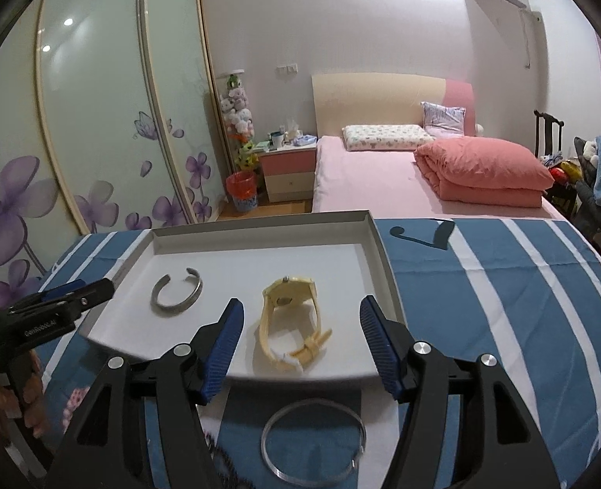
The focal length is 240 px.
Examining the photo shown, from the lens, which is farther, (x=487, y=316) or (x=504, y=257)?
(x=504, y=257)

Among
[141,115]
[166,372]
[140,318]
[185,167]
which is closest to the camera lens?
[166,372]

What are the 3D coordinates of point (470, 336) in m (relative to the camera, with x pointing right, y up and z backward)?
(0.153, -0.083, -0.166)

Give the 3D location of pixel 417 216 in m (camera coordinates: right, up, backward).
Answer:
(0.463, 0.109, -0.878)

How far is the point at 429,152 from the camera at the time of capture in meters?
1.05

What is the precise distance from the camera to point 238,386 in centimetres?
16.0

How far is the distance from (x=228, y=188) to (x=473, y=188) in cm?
173.8

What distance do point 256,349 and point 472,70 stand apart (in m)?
2.58

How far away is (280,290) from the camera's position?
0.667 ft

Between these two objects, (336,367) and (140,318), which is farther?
(140,318)

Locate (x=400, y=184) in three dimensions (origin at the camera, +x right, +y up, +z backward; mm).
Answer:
(496, 292, -1095)

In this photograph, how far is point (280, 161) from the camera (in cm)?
181.9

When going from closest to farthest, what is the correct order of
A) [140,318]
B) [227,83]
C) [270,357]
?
[270,357] < [140,318] < [227,83]

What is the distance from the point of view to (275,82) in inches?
67.73

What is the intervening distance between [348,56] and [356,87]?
0.30 metres

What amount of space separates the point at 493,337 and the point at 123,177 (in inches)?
56.31

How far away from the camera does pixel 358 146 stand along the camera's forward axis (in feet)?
5.01

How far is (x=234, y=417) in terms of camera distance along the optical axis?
0.14 metres

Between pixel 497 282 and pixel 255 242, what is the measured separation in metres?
0.31

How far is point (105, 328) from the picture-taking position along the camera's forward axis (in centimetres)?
20.6

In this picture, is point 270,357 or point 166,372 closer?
point 166,372

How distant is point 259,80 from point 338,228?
2.03m

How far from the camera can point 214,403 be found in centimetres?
15.4
